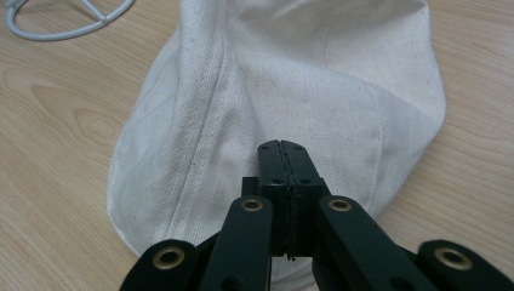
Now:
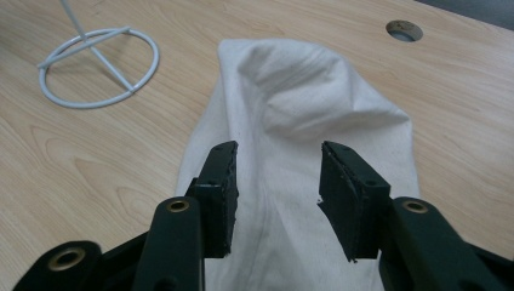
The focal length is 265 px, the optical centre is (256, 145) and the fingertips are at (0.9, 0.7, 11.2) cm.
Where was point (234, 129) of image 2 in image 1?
out of view
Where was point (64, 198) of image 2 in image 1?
[15, 122]
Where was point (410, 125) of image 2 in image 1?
[427, 11]
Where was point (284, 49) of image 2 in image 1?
out of view
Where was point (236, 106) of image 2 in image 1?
out of view
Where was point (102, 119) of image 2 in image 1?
[69, 49]
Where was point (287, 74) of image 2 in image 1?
out of view
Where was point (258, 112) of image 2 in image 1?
out of view
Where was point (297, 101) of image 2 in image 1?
out of view
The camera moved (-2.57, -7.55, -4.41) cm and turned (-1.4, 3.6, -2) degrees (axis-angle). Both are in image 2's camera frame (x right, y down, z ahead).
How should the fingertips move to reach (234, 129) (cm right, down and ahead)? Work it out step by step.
Same point in image 1: out of view, so can't triangulate
Depth ~ 17.2 cm
Right of the camera = (x - centre x) * depth / focal length = (234 - 256) * 17.2 / 265 = -1.4 cm
Down from the camera = (y - centre y) * depth / focal length = (129 - 145) * 17.2 / 265 = -1.0 cm
From the fingertips = (right, down, depth) - fingertips = (-1.4, -1.0, 17.2) - (0.9, 0.7, 11.2) = (-2.3, -1.7, 6.0) cm
If I closed now, would that point be between the fingertips? no
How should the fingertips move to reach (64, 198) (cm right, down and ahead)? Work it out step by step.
Same point in image 1: (15, 122)
Lens distortion: small
Without the rotation = (15, 122) rotated by (1.4, -3.6, 2) degrees = (-17, 105)
Disparity in y = 105 - 198 = -93 px
Pixels from centre = 105 - 145 = -40 px
Depth = (focal length * move down - pixels from centre * move ahead) / disparity = (265 * (-7.55) - (-40) * (-4.41)) / (-93) = (-2000.75 - 176.4) / (-93) = -2177.15 / (-93) = 23.4 cm
Right of the camera ~ -17.2 cm
Down from the camera ~ 4.7 cm
From the fingertips = (right, down, depth) - fingertips = (-17.2, 4.7, 23.4) - (0.9, 0.7, 11.2) = (-18.1, 4.0, 12.2) cm
If I closed now, would that point be between the fingertips? no
